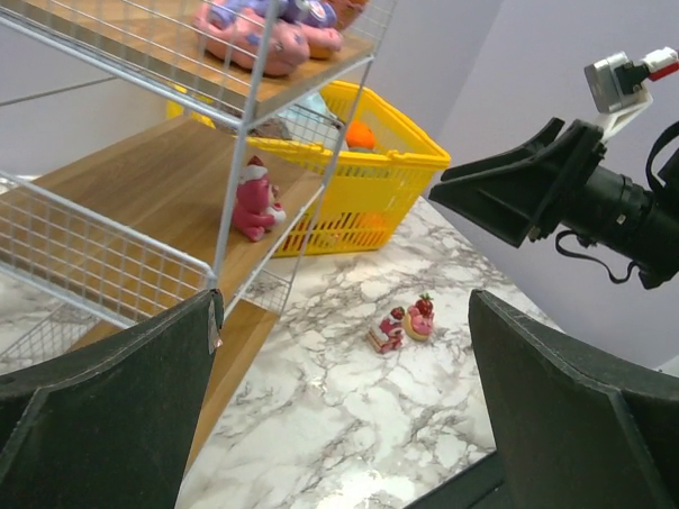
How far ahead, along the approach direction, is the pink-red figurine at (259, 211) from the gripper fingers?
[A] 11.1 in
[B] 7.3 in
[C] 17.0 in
B
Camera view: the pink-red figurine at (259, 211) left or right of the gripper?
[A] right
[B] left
B
